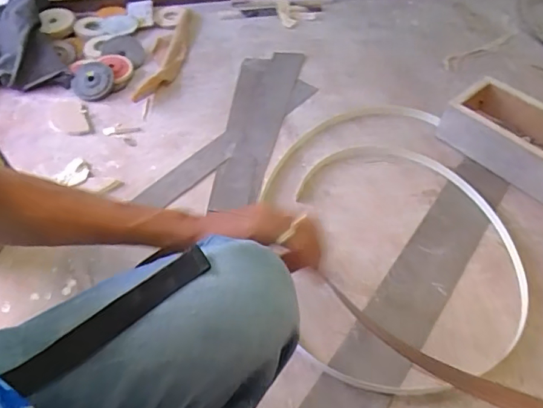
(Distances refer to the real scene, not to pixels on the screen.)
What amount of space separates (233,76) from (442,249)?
64.3 cm

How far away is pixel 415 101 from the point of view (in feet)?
3.57

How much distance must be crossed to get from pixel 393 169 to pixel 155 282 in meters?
0.71

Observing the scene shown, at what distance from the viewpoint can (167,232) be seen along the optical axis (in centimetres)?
46.8

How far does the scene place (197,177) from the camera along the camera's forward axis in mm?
979

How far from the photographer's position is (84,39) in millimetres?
1281

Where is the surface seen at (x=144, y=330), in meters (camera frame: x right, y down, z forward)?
(-0.088, 0.088, 0.331)

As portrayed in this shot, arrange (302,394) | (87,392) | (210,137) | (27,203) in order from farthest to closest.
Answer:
1. (210,137)
2. (302,394)
3. (27,203)
4. (87,392)

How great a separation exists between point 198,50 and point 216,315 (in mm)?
1072

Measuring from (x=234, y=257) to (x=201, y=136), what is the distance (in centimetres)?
71.8

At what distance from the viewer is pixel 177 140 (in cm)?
102.0

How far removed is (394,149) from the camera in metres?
0.99

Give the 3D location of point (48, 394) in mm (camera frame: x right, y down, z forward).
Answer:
(-160, 137, 343)

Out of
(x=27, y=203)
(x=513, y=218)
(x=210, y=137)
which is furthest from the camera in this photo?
(x=210, y=137)

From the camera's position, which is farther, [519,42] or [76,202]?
[519,42]

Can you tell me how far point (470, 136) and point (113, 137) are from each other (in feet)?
2.47

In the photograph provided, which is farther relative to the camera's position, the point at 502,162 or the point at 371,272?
the point at 502,162

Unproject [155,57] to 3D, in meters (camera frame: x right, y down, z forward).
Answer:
(-0.304, -0.385, 1.252)

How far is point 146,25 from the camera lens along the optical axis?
4.309 feet

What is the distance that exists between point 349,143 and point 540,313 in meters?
0.47

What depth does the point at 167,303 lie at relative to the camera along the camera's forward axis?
0.33m

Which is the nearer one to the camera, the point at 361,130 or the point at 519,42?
the point at 361,130

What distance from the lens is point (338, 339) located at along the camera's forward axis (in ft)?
2.43
